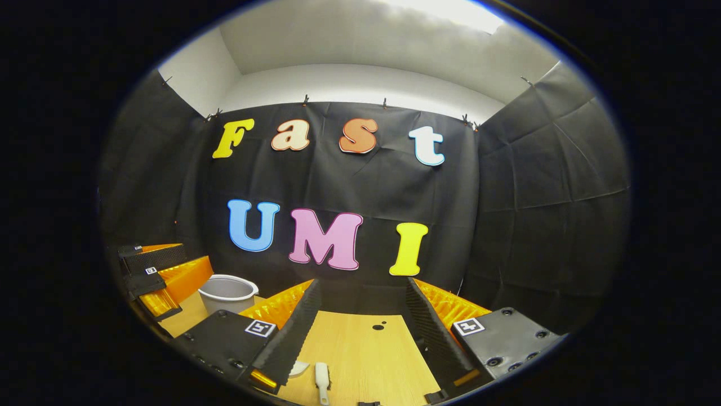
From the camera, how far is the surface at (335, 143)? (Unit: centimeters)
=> ~106.6 centimeters.
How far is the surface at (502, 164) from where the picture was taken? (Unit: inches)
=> ~31.8 inches.
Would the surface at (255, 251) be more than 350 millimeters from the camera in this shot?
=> Yes.
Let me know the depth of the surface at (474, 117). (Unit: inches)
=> ~52.1 inches.
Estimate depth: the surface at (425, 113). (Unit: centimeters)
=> ~119.1 centimeters.
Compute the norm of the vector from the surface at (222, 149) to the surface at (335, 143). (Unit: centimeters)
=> ~90.3 centimeters.
